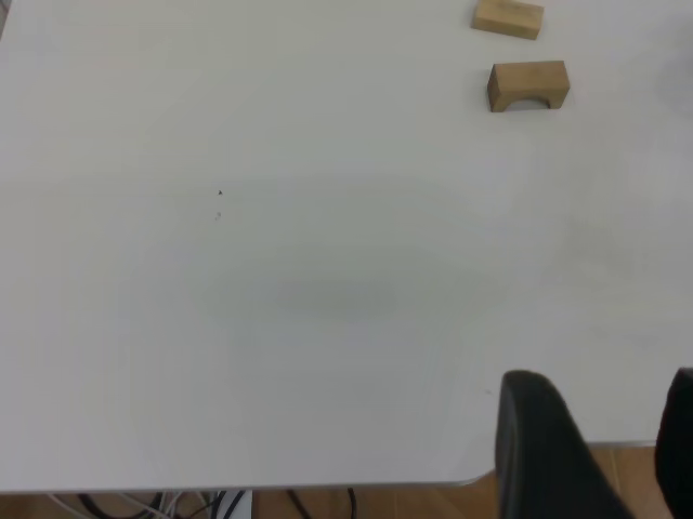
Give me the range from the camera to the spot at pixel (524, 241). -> 533 mm
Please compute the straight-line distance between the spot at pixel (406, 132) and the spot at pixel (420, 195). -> 65 mm
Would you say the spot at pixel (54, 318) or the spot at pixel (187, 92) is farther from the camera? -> the spot at pixel (187, 92)
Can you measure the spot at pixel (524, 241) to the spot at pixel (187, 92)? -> 325 mm
